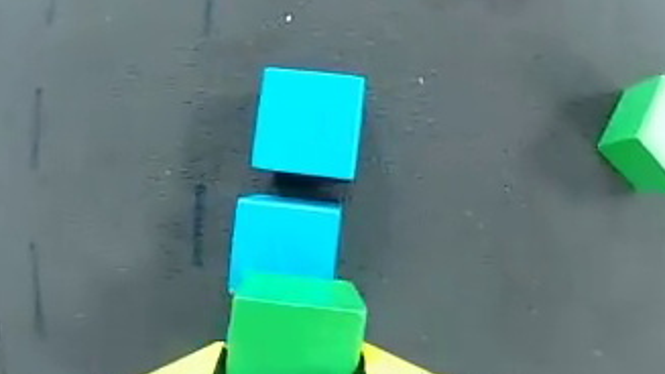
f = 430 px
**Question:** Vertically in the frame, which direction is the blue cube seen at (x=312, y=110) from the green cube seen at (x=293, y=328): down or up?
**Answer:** up

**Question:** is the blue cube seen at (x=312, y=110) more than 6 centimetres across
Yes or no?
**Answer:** no

